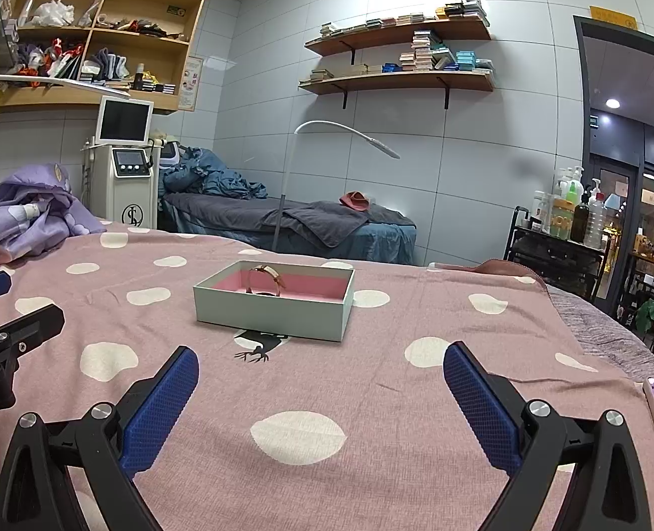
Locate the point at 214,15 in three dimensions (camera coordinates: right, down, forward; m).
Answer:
(-1.179, -2.624, 2.276)

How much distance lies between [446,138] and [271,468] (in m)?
1.60

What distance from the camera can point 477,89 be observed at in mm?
1223

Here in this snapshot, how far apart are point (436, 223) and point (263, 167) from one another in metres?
1.47

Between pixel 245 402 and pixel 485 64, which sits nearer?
pixel 245 402

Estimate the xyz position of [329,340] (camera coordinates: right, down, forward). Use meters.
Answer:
(0.003, 0.089, 0.357)

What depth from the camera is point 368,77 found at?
1456 millimetres

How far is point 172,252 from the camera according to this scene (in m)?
0.63

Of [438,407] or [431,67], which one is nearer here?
[438,407]

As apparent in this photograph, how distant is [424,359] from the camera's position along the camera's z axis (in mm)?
308

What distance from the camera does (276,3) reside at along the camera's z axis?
80.33 inches

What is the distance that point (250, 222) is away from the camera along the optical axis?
131.1 cm

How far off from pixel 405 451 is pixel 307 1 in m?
2.82

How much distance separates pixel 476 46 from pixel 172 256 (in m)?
1.68

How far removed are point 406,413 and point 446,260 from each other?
55.03 inches

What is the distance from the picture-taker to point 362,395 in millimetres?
249

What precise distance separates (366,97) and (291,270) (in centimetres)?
157.7

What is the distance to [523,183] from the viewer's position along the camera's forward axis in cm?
117.9

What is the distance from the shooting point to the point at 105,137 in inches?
49.74

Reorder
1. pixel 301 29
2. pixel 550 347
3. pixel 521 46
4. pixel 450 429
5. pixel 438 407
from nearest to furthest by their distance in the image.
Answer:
1. pixel 450 429
2. pixel 438 407
3. pixel 550 347
4. pixel 521 46
5. pixel 301 29

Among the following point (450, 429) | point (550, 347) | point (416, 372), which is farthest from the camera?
point (550, 347)

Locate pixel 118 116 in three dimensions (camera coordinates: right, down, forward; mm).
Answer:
(-1173, -831, 1288)

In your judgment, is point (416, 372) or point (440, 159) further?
point (440, 159)
